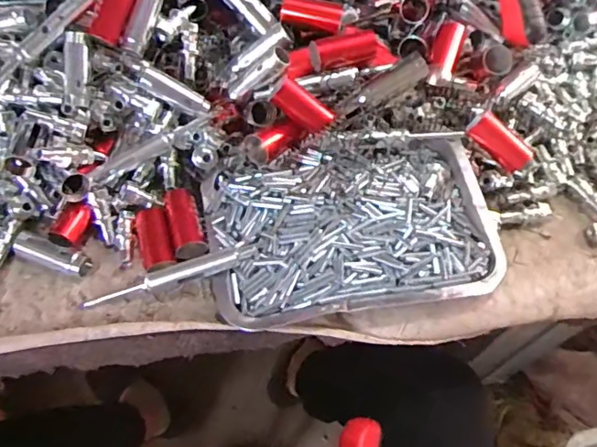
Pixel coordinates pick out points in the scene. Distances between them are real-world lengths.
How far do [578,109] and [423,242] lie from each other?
0.263 metres

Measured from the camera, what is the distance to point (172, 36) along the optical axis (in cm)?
53.2

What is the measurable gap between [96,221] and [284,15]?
10.84 inches

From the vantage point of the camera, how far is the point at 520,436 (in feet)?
2.986

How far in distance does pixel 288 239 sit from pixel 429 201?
13.8cm

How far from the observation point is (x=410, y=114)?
535mm

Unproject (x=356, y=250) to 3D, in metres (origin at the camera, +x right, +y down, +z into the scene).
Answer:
(0.052, 0.024, 0.474)

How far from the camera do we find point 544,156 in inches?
21.76

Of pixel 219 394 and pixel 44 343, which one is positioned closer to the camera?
pixel 44 343

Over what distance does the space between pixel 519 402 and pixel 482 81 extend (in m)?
0.606

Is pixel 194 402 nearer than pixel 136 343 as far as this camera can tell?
No

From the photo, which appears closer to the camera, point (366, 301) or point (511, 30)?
point (366, 301)

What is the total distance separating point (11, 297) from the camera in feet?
1.572

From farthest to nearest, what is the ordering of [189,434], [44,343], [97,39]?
[189,434]
[97,39]
[44,343]

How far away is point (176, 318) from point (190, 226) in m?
0.085

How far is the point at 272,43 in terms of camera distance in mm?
537

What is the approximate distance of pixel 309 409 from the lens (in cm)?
85.3

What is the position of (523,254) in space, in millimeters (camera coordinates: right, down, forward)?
(214, 29, 508)

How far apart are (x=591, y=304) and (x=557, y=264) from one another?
0.150ft

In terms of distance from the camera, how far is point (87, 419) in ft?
2.433

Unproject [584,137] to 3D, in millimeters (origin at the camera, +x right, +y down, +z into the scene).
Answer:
(299, -89, 557)

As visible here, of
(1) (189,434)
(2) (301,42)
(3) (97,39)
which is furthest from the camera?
(1) (189,434)

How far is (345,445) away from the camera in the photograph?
0.511 metres
